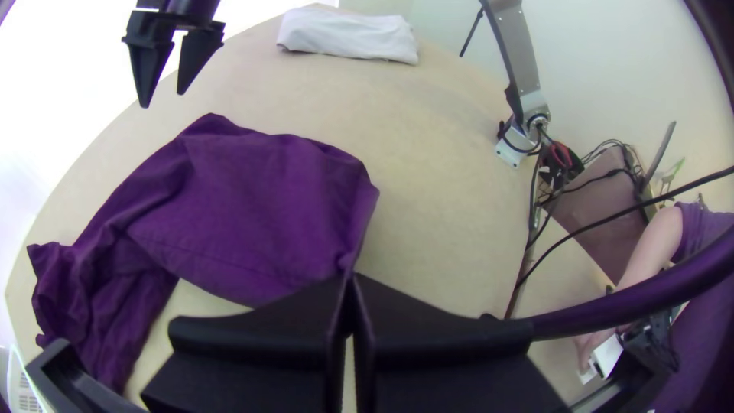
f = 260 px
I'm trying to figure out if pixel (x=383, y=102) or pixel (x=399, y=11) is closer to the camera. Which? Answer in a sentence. Pixel (x=383, y=102) sits closer.
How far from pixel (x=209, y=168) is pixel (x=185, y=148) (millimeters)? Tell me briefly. roughly 55 mm
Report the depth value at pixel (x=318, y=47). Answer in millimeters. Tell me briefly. 474 mm, roughly.
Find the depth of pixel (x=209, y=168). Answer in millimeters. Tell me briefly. Roughly 288 mm.
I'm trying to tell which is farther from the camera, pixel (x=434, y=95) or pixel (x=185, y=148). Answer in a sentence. The farther one is pixel (x=434, y=95).
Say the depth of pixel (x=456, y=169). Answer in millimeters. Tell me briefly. Close to 387 mm.
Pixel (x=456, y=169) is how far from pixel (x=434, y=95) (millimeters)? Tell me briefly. Roughly 181 mm in a straight line.
